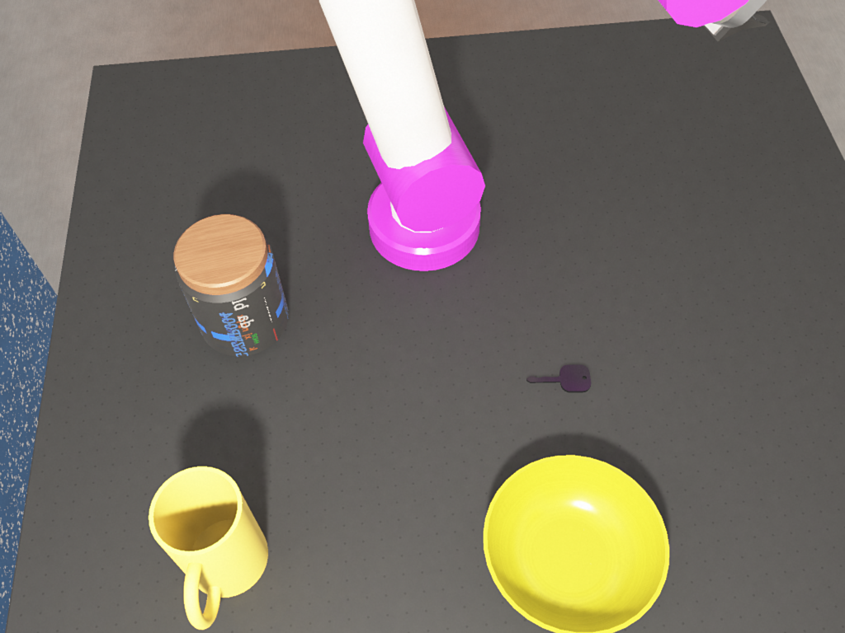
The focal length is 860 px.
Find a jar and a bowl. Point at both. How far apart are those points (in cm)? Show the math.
Jar: pixel (231, 284), depth ≈ 71.4 cm
Bowl: pixel (576, 546), depth ≈ 70.2 cm
Gap in the image plane ≈ 35.7 cm
Depth gap = 71.4 - 70.2 = 1.2 cm
Straight-line distance = √(gap in the image plane² + depth gap²) = √(35.7² + 1.2²) = 35.7 cm
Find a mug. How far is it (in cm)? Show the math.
Location: (199, 525)
Opposite edges: (172, 558), (257, 523)
Size in pixels = √((257 - 172)² + (558 - 523)²) = 92 px
Actual size ≈ 7.0 cm
Distance = focal length × actual size / size in pixels = 860 × 7.0 / 92 = 65.4 cm
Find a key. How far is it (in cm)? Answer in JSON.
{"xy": [568, 378], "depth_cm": 78.7}
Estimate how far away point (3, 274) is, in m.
1.24
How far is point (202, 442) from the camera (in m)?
0.76
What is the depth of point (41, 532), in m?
0.72
